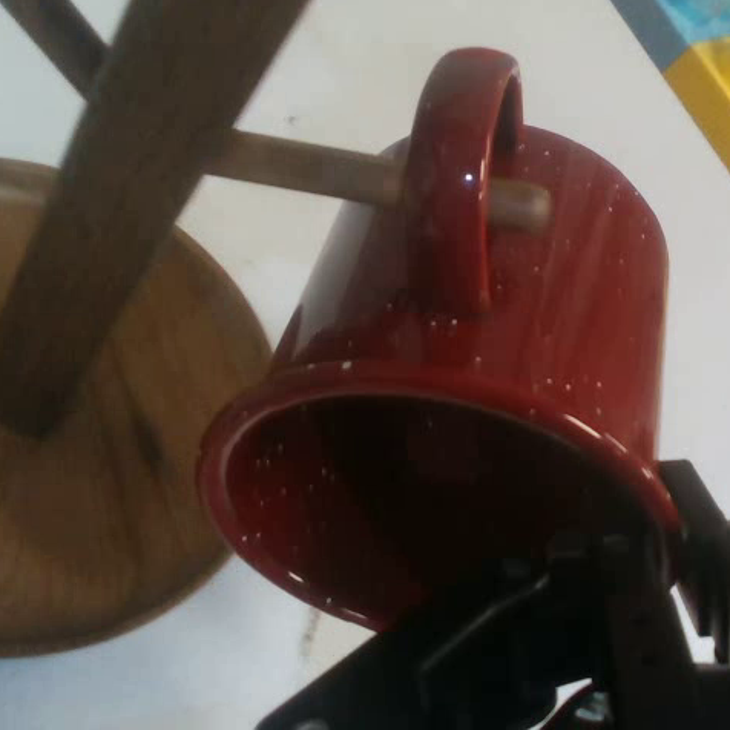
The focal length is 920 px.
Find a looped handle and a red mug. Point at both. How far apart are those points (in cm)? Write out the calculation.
Looped handle: at (470, 109), depth ≈ 14.0 cm
Red mug: at (436, 447), depth ≈ 22.2 cm
Offset in the image plane ≈ 5.9 cm
Depth offset = 22.2 − 14.0 = 8.2 cm
Total distance = √(offset in the image plane² + depth offset²) = √(5.9² + 8.2²) = 10.1 cm
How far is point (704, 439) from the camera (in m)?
0.442
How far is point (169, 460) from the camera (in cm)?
28.0
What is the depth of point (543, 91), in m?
0.499
